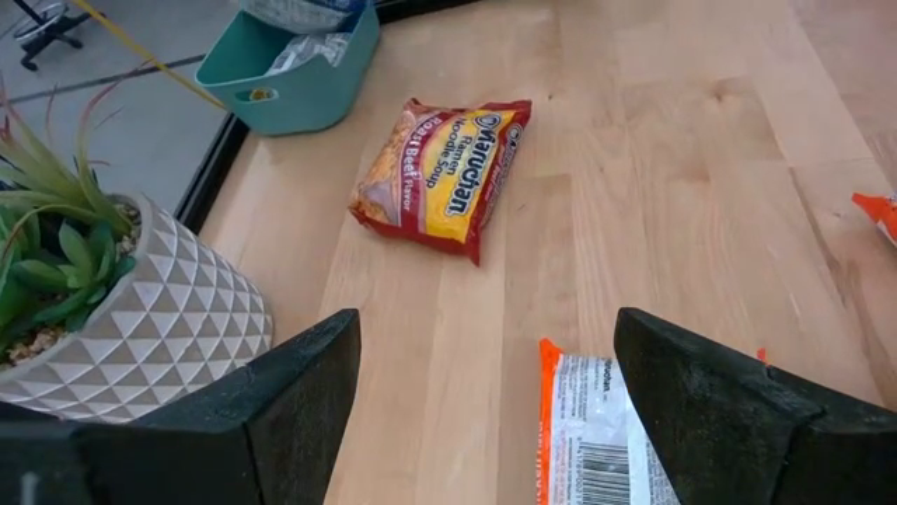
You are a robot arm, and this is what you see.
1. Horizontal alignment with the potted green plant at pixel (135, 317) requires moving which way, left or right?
Hmm, left.
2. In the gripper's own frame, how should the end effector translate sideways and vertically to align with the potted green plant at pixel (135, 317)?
Go 6.9 inches to the left and 2.1 inches down.
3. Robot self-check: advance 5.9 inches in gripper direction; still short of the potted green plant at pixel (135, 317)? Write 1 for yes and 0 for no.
0
